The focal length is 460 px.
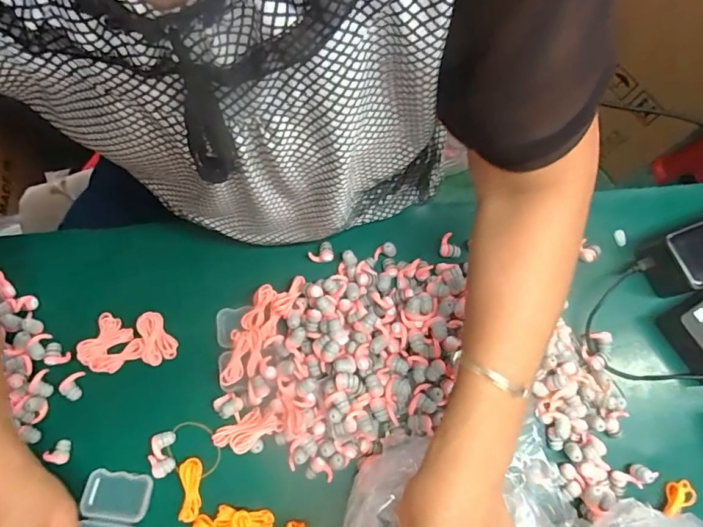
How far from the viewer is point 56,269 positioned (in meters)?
0.463

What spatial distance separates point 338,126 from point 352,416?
0.246 m

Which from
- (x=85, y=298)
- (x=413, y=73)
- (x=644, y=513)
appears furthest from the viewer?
(x=85, y=298)

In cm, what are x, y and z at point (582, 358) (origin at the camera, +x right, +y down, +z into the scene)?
(21.2, 8.7, 42.8)

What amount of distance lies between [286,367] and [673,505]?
13.80 inches

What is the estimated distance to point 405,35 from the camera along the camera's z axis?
21.5 cm

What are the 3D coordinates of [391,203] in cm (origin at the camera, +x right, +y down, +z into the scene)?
(3.7, -5.6, 43.1)

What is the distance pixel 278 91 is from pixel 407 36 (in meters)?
0.075

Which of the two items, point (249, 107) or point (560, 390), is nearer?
point (249, 107)

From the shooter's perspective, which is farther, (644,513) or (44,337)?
(44,337)

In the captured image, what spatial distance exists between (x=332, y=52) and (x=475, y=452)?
248 millimetres

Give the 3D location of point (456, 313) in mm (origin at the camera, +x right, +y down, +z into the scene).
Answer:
(89, 43, 396)

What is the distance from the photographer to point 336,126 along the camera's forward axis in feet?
0.867

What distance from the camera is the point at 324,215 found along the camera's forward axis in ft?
1.198

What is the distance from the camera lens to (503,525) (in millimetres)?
305

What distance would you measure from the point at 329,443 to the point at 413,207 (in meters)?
0.246

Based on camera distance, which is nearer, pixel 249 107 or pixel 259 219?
pixel 249 107

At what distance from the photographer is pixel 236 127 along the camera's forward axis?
271 millimetres

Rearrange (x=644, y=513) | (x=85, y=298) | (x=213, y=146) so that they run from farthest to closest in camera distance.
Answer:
(x=85, y=298) > (x=644, y=513) > (x=213, y=146)

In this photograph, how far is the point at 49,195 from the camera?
2.322 ft

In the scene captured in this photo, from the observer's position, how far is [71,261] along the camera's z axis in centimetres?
47.0

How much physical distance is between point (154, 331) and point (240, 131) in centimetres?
24.2

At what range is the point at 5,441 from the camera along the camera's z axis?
34.2 centimetres
